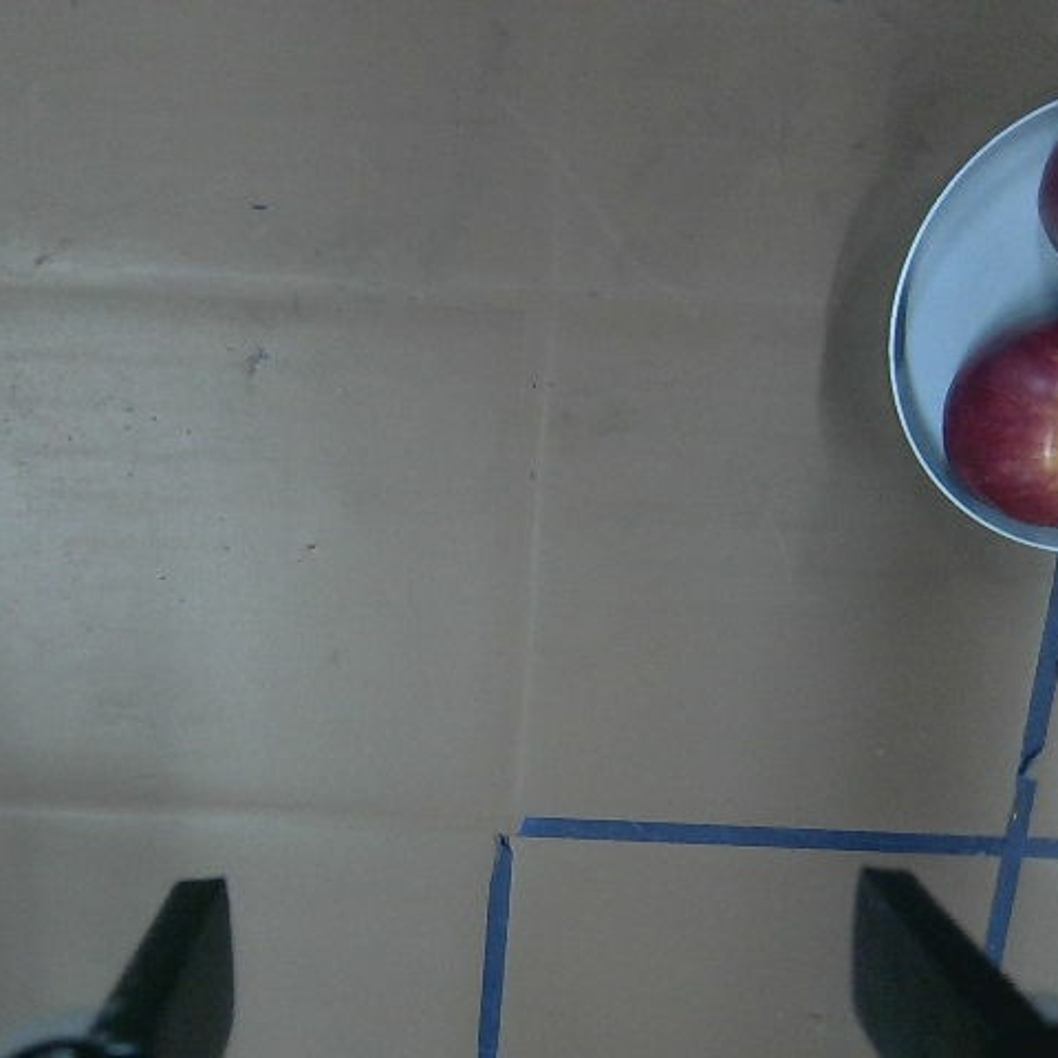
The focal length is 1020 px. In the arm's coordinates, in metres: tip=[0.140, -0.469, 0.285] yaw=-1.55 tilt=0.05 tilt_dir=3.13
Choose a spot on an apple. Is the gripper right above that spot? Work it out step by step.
Apple: pixel (1056, 406)
Spot straight below the gripper: (494, 562)
Offset right in the image ≈ 0.196 m
Offset up in the image ≈ 0.064 m
Image right, in the arm's axes = (cos(yaw), sin(yaw)) = (cos(-1.55), sin(-1.55)) = (0.021, -1.000)
Image up, in the arm's axes = (-sin(yaw), cos(yaw)) = (1.000, 0.021)
Move = offset right × image right + offset up × image up = 0.196 × (0.021, -1.000) + 0.064 × (1.000, 0.021) = (0.068, -0.195) m
Target = tip + move = (0.140, -0.469) + (0.068, -0.195) = (0.208, -0.664) m
Length of the move = √(0.068² + (-0.195)²) = 0.207 m
Lined up (within 0.02 m)? 0.207 ≥ 0.02, so no
